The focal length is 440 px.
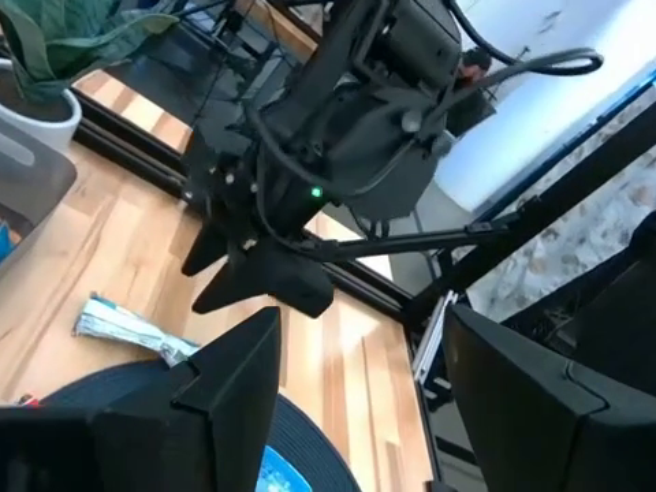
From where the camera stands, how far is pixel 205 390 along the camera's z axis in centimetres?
6.4

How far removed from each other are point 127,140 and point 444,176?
4105mm

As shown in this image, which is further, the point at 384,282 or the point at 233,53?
the point at 233,53

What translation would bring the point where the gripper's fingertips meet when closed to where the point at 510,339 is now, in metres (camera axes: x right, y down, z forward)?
(0.025, -0.002, -0.025)

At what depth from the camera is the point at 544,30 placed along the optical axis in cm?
421.0

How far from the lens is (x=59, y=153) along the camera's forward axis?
0.392 metres

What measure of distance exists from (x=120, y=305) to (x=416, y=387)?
17.28 inches

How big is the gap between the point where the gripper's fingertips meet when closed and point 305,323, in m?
0.493

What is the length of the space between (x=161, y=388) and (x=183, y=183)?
564 millimetres

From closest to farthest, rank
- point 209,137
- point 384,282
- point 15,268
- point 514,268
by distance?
point 209,137, point 15,268, point 384,282, point 514,268

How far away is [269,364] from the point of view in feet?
0.292

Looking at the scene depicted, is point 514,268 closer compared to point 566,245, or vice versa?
point 566,245

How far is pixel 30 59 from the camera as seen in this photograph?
38.0 cm

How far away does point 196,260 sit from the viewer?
39.0cm

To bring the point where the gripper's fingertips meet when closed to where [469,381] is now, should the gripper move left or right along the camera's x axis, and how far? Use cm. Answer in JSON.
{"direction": "right", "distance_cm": 1.9}

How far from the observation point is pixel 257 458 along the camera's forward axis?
82mm

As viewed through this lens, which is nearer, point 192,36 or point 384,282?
point 384,282

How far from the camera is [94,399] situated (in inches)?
13.93

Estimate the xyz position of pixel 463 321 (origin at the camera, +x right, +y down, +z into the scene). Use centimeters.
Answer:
(2.9, 1.6, 9.4)

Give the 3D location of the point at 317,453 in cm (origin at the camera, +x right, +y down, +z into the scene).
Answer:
(-1.1, 21.8, 46.3)

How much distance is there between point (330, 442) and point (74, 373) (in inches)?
10.60

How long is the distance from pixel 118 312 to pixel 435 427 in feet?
1.503

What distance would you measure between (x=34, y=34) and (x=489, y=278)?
294.0cm

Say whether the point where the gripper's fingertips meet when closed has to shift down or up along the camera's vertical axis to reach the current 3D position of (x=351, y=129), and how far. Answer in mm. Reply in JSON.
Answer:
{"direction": "up", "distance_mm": 85}

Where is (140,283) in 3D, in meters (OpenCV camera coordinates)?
(-0.197, 0.039, 0.460)

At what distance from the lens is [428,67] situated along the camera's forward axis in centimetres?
26.3

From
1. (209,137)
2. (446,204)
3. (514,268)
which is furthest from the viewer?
(446,204)
